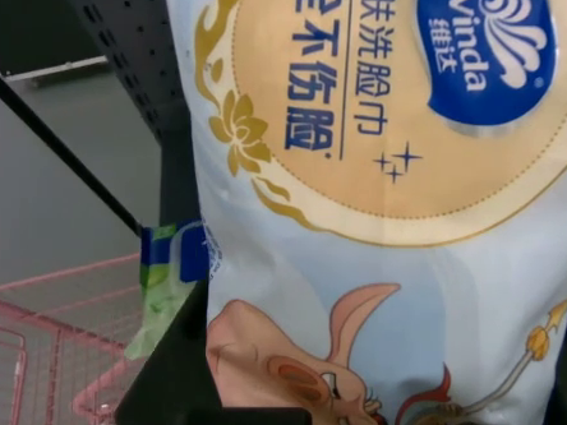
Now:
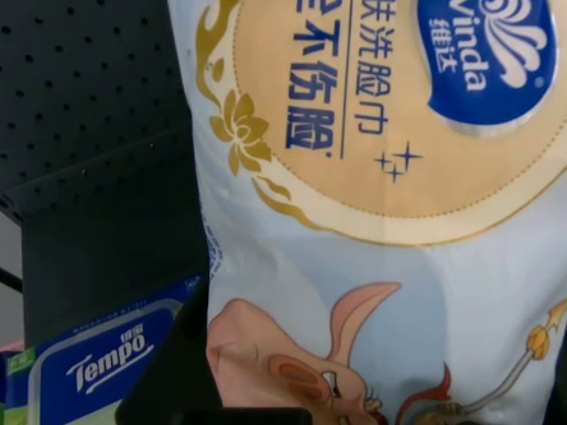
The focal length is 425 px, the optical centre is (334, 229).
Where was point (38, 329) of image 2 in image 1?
[174, 219]
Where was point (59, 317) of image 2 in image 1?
[192, 212]
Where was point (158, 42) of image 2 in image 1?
out of view
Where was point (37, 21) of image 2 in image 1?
out of view
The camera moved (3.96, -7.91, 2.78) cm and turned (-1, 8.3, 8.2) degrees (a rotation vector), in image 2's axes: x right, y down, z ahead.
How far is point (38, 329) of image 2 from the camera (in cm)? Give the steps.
In image 1: (174, 219)
Lens distortion: small
Corrected for the turn = (174, 219) rotated by (1, -8.3, -8.2) degrees = (99, 240)
Parallax in y = 240 - 329 = -89 px
Pixels from centre = 240 - 229 = 11 px
Depth = (focal length · move down - pixels from centre · move ahead) / parallax = (425 · (-7.91) - 11 · 2.78) / (-89) = (-3361.75 - 30.58) / (-89) = -3392.33 / (-89) = 38.1 cm
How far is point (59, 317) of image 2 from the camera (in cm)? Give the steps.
In image 1: (192, 212)
Lens distortion: small
Corrected for the turn = (192, 212) rotated by (1, -8.3, -8.2) degrees = (118, 230)
Parallax in y = 230 - 317 = -87 px
Pixels from centre = 230 - 229 = 1 px
Depth = (focal length · move down - pixels from centre · move ahead) / parallax = (425 · (-7.91) - 1 · 2.78) / (-87) = (-3361.75 - 2.78) / (-87) = -3364.53 / (-87) = 38.7 cm
